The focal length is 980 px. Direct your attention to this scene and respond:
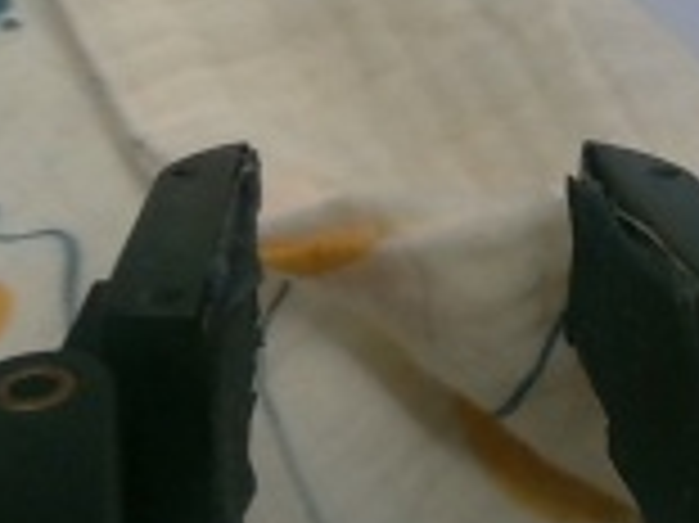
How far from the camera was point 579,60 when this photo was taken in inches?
5.88

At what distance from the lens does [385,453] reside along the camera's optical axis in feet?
0.36

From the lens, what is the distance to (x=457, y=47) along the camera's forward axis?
154 mm

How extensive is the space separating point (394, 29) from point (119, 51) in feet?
0.14

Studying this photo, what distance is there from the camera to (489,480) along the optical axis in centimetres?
11.0

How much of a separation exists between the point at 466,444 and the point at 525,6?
7.7 cm

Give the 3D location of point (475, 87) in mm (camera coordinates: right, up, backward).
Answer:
(19, 27, -150)

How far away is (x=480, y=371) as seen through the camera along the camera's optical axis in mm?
110

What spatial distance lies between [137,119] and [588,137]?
6.6 centimetres

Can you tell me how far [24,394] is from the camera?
70mm

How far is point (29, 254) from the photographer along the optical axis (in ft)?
0.46

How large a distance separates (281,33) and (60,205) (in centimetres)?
4.6

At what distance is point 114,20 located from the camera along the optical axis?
0.515 feet

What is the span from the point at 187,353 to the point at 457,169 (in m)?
0.08

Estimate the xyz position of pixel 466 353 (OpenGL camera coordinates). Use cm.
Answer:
(1.3, -1.0, -11.2)

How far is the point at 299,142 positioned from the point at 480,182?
0.03 m

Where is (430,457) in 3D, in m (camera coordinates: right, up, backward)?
(0.009, -0.021, -0.111)

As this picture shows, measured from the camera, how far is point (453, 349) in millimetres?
112
